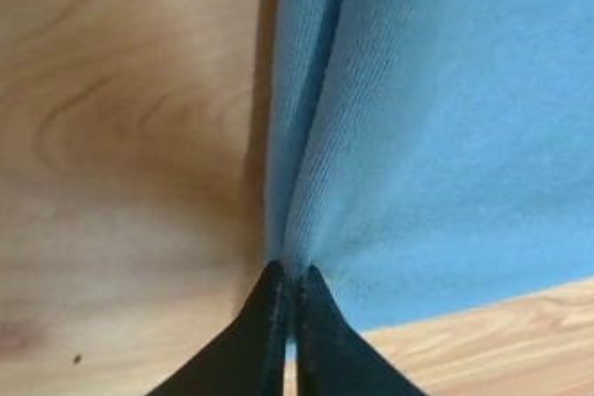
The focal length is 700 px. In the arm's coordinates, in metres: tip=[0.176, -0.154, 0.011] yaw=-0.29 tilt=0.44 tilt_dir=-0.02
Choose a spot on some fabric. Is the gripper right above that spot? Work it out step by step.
Fabric: at (566, 31)
Spot straight below the gripper: (281, 266)
Gap right in the image ≈ 0.061 m
Gap up in the image ≈ 0.045 m
Image right, in the arm's axes = (cos(yaw), sin(yaw)) = (cos(-0.29), sin(-0.29)) = (0.958, -0.286)
Image up, in the arm's axes = (-sin(yaw), cos(yaw)) = (0.286, 0.958)
Move = gap right × image right + gap up × image up = 0.061 × (0.958, -0.286) + 0.045 × (0.286, 0.958) = (0.071, 0.026) m
Goal = tip + move = (0.176, -0.154) + (0.071, 0.026) = (0.247, -0.128) m
Length of the move = √(0.071² + 0.026²) = 0.076 m
Lined up (within 0.02 m)? 0.076 ≥ 0.02, so no
